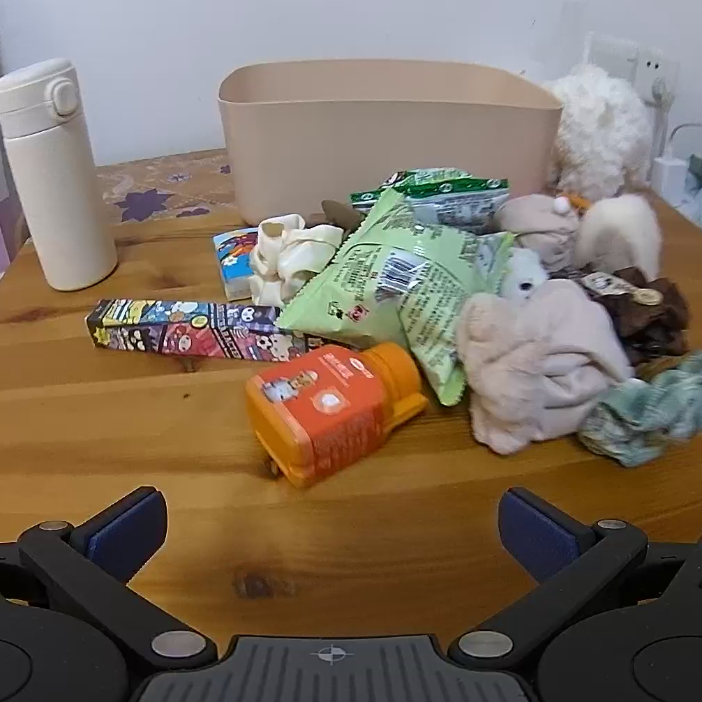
Tell me how far it is between the patterned long box at pixel (188, 327) and the beige bin at pixel (390, 135). Roughly is fine. Say it as you would aloud.
=> eight inches
So how far away from us is the green scrunchie at pixel (655, 407) in this picture? Roughly is fine. Say it as you would aloud.
=> eight inches
I want to know how far the beige bin at pixel (390, 135) is from the camera. Roughly is fine. Say it as you would aloud.
=> fourteen inches
Given the orange bottle at pixel (327, 421) and the patterned long box at pixel (188, 327), return the one closer to the camera.
=> the orange bottle
How wide is the orange bottle at pixel (327, 421), so I know how far to open the claw? Roughly is fine. Say it as you would aloud.
=> two inches
The cream flask at pixel (51, 170) to the pink fluffy cloth at pixel (536, 366), how far? Roughly is fine. Say it as you would aloud.
=> thirteen inches
Determine whether the patterned long box at pixel (188, 327) is narrower than 3 inches. Write 1 for yes and 0 for no.
=> 1
